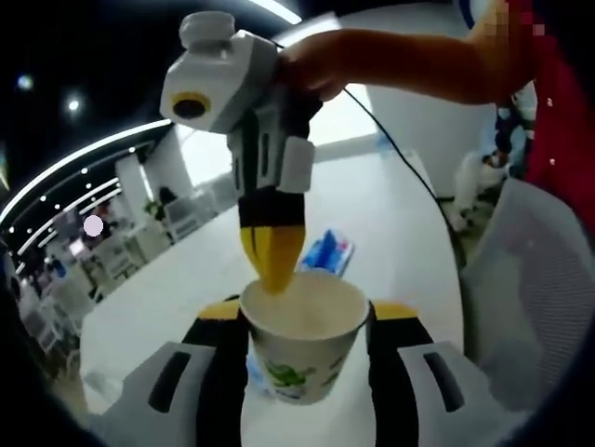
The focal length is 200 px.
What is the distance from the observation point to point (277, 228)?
0.119 meters

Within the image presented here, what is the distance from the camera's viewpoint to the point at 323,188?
1.049 metres

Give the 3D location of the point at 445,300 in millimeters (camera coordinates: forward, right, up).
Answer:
(236, 223, -130)

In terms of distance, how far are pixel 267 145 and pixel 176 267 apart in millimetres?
745

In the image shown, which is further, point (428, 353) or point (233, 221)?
point (233, 221)

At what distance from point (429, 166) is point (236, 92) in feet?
7.844

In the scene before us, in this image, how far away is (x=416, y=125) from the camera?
1.766m

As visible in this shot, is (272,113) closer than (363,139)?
Yes

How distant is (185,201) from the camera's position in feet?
7.926

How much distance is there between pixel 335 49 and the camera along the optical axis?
0.118 metres

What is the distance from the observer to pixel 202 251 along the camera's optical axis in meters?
0.711

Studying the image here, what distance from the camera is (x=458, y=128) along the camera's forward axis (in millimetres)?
1515

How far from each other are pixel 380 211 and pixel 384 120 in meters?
1.840

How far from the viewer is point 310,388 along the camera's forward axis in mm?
91

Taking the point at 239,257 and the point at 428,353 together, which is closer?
the point at 428,353

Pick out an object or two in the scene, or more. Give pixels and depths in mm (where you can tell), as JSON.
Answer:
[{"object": "grey chair", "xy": [530, 279]}, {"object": "white paper cup", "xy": [302, 349], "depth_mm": 74}, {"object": "white table", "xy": [390, 214], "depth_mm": 559}]

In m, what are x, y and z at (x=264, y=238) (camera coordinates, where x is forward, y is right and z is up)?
(0.122, -0.026, -0.013)

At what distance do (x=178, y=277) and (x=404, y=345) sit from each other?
0.710 m
